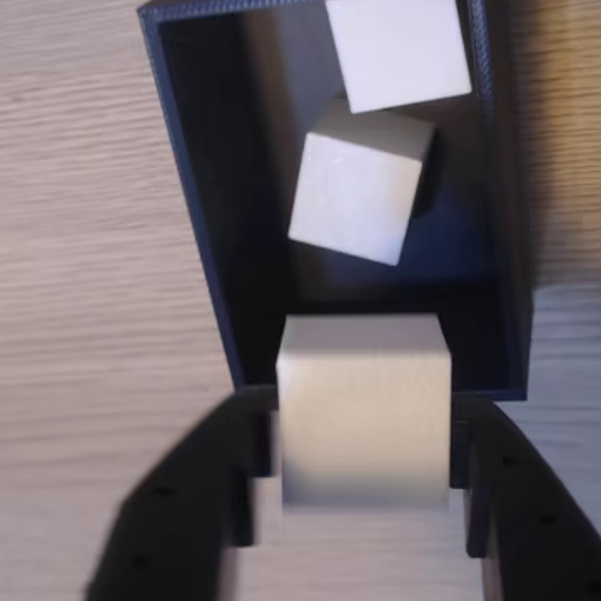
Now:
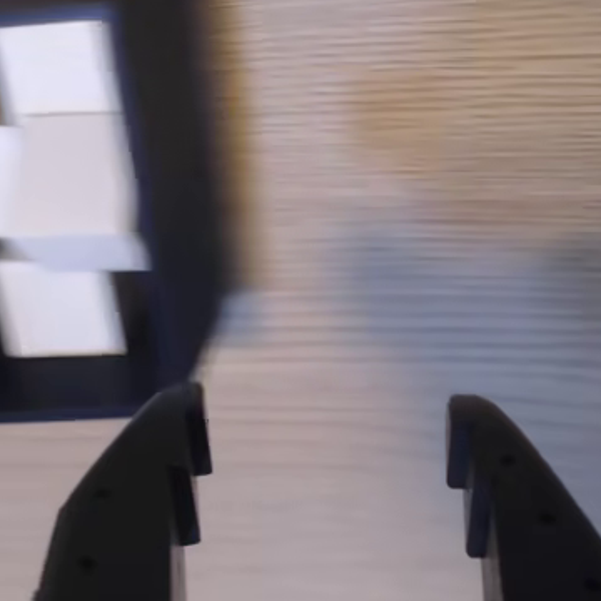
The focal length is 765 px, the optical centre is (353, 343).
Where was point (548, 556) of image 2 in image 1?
on the gripper
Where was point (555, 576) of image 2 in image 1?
on the gripper
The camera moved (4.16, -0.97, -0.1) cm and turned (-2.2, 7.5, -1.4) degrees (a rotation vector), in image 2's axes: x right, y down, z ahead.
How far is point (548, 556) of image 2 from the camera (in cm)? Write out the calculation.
Match in image 1: it moves with the camera, so can't triangulate
Estimated depth ≈ 8.8 cm
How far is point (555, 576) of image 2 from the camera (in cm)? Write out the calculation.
Match in image 1: it moves with the camera, so can't triangulate
Estimated depth ≈ 8.5 cm
